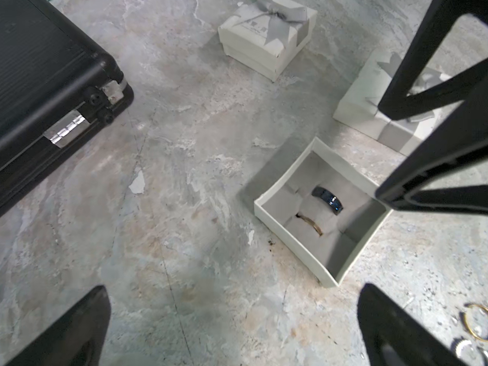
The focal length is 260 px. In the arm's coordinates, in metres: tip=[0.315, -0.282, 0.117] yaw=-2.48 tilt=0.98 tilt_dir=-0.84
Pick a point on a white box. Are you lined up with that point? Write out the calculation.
White box: at (328, 253)
Where the gripper would land if it went straight down: (250, 294)
Offset right in the image ≈ 0.057 m
Offset up in the image ≈ 0.023 m
Image right, in the arm's axes = (cos(yaw), sin(yaw)) = (cos(-2.48), sin(-2.48)) = (-0.789, -0.614)
Image up, in the arm's axes = (-sin(yaw), cos(yaw)) = (0.614, -0.789)
Move = offset right × image right + offset up × image up = 0.057 × (-0.789, -0.614) + 0.023 × (0.614, -0.789) = (-0.031, -0.053) m
Goal = tip + move = (0.315, -0.282) + (-0.031, -0.053) = (0.284, -0.335) m
Length of the move = √((-0.031)² + (-0.053)²) = 0.061 m
Lined up (within 0.02 m)? 0.061 ≥ 0.02, so no
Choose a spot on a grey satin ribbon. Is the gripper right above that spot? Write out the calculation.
Grey satin ribbon: at (285, 18)
Where the gripper would land if it went straight down: (250, 294)
Offset right in the image ≈ 0.046 m
Offset up in the image ≈ 0.229 m
Image right, in the arm's axes = (cos(yaw), sin(yaw)) = (cos(-2.48), sin(-2.48)) = (-0.789, -0.614)
Image up, in the arm's axes = (-sin(yaw), cos(yaw)) = (0.614, -0.789)
Move = offset right × image right + offset up × image up = 0.046 × (-0.789, -0.614) + 0.229 × (0.614, -0.789) = (0.104, -0.209) m
Goal = tip + move = (0.315, -0.282) + (0.104, -0.209) = (0.419, -0.491) m
Length of the move = √(0.104² + (-0.209)²) = 0.233 m
Lined up (within 0.02 m)? 0.233 ≥ 0.02, so no
